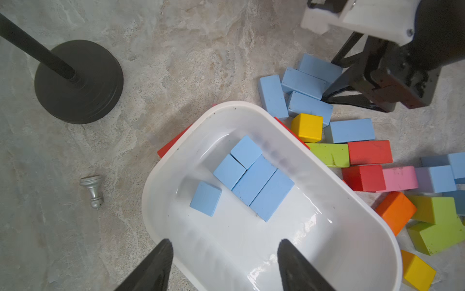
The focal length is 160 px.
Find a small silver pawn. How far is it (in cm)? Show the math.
Pixel: (93, 190)
Opposite edges: (90, 176), (92, 207)
Size in the image = √((92 - 90)² + (207 - 176)²) = 31 px
Real size ≈ 3.8 cm
Distance from the camera = focal length · real size / size in the image = 160 · 3.8 / 31 = 19.6 cm
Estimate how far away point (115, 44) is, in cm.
24.1
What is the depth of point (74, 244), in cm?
20.3
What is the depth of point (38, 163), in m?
0.215
